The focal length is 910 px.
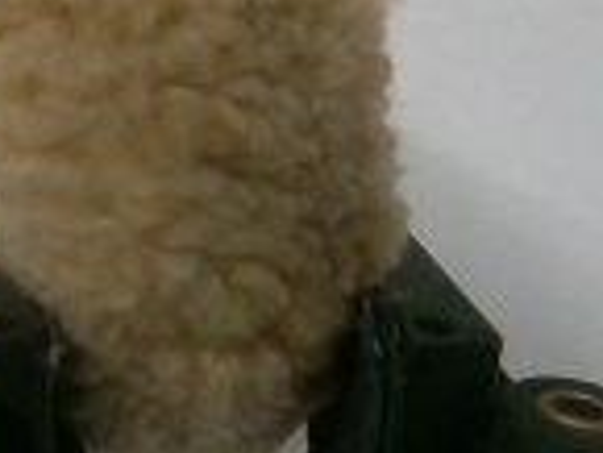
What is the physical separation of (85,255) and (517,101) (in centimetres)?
14.5

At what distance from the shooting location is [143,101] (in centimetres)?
7.2

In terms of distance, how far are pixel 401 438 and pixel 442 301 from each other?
13 mm

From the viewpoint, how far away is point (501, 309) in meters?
0.179

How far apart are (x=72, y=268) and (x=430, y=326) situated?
3.1 cm

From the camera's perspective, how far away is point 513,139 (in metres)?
0.199

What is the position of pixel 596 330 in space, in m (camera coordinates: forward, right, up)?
(0.178, 0.051, -0.019)

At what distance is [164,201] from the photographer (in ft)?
0.247

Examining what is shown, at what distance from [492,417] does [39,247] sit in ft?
0.133

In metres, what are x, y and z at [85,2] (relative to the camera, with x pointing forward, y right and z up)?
(0.069, -0.017, 0.018)

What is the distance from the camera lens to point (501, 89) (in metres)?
0.206

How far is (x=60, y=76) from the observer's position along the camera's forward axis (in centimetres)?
7.0

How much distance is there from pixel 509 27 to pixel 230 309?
153mm

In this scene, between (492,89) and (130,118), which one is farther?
(492,89)

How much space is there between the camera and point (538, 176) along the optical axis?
7.66 inches

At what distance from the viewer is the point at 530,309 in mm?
179

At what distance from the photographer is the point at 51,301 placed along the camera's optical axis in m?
0.078

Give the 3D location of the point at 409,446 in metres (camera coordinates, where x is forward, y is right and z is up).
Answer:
(0.081, 0.009, -0.019)

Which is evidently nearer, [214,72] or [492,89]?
[214,72]
